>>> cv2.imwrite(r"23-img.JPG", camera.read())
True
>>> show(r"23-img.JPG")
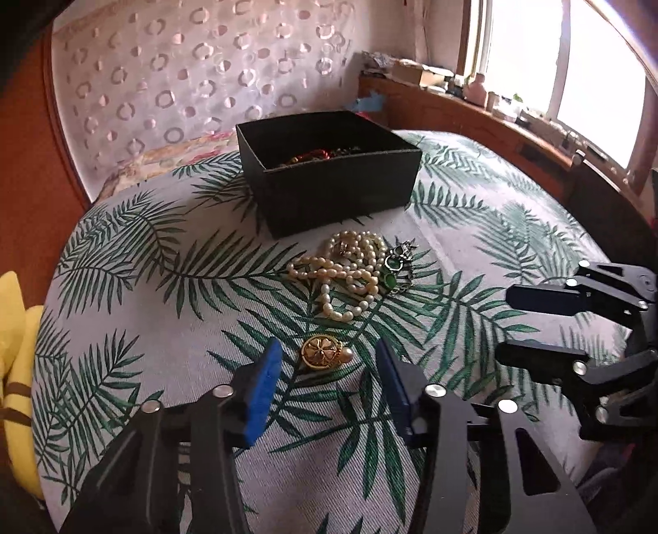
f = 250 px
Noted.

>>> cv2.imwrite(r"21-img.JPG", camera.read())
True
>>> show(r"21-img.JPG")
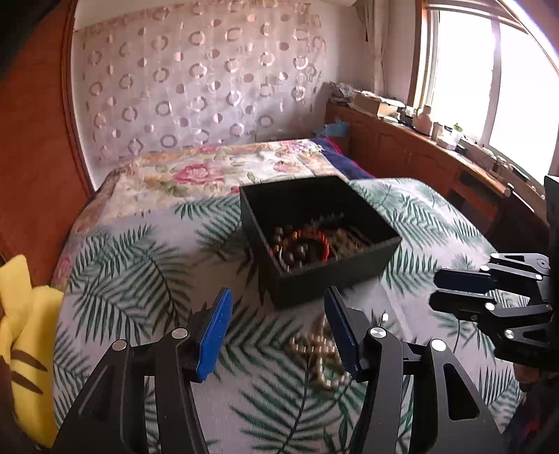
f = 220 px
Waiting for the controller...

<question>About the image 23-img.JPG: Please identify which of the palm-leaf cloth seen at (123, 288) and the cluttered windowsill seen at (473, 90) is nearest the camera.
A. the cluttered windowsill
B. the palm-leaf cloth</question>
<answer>B</answer>
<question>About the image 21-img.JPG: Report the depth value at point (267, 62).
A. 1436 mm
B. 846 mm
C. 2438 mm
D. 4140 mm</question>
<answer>A</answer>
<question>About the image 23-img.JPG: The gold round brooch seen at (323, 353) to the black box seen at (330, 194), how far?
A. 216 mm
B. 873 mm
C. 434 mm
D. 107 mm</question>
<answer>D</answer>
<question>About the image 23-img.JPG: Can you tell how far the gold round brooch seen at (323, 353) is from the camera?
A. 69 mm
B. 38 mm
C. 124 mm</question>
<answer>C</answer>
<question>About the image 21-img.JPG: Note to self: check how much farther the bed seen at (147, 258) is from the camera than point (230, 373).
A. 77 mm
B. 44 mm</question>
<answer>A</answer>
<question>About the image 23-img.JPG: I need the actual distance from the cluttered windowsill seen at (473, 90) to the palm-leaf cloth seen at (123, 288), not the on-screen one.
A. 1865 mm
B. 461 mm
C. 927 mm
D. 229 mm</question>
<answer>A</answer>
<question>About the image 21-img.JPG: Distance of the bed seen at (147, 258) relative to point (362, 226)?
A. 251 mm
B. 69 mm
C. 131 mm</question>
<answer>A</answer>
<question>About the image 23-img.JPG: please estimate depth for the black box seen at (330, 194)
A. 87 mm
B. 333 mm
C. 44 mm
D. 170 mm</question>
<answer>D</answer>
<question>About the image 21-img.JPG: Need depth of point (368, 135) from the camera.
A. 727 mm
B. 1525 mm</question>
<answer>B</answer>
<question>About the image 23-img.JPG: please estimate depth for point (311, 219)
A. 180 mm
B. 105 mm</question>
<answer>A</answer>
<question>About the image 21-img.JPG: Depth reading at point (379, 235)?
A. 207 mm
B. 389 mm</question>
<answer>A</answer>
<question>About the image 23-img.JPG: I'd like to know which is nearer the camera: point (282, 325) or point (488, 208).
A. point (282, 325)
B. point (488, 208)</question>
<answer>A</answer>
